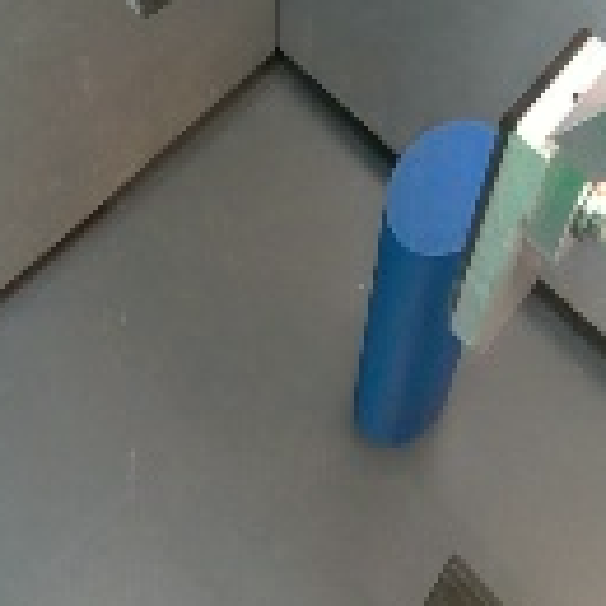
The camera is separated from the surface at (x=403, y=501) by 30.5 cm.
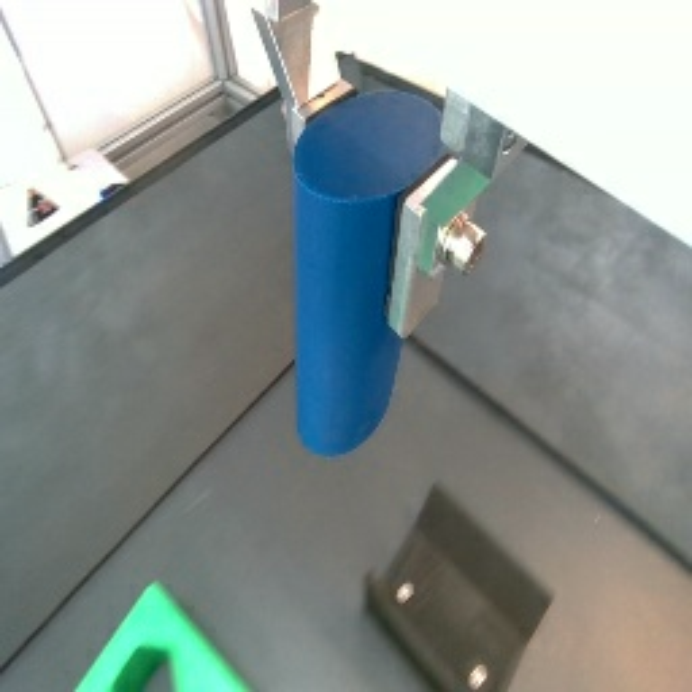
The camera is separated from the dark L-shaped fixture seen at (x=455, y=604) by 37.9 cm.
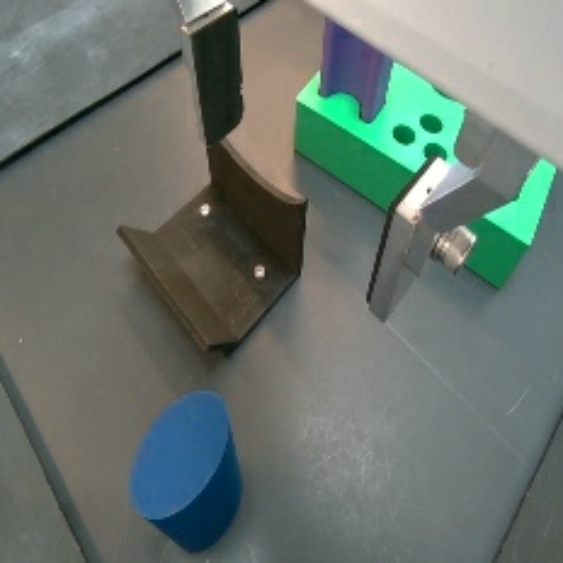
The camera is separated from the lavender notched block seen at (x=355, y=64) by 35.0 cm.
